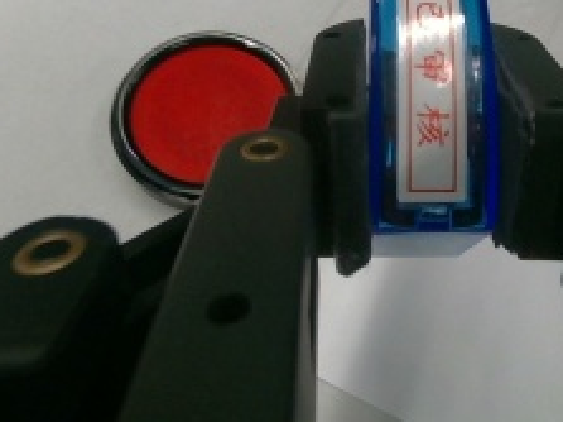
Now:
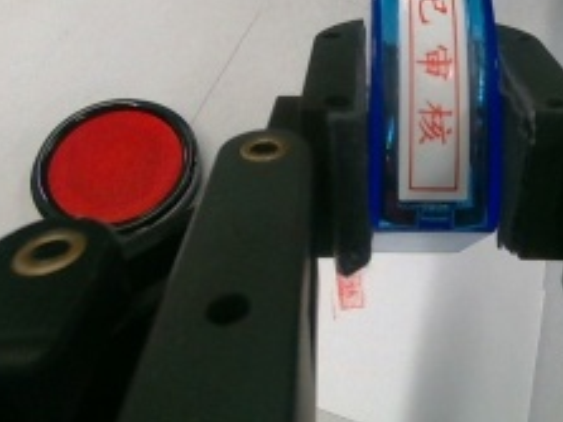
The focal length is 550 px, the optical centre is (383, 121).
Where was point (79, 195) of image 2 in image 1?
[162, 140]
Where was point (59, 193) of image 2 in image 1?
[140, 135]
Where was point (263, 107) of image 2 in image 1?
hidden
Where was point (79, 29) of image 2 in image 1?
out of view
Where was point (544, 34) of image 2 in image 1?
out of view
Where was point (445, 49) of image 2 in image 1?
moved
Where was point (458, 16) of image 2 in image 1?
moved
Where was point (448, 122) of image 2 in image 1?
moved
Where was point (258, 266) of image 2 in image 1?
on the gripper
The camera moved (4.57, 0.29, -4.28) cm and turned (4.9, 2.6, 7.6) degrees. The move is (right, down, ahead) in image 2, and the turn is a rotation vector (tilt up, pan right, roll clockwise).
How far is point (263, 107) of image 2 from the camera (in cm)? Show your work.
Same point in image 1: hidden, so can't triangulate
Depth ≈ 27.7 cm
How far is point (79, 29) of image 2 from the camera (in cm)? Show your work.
Same point in image 1: out of view, so can't triangulate
Depth ≈ 29.2 cm
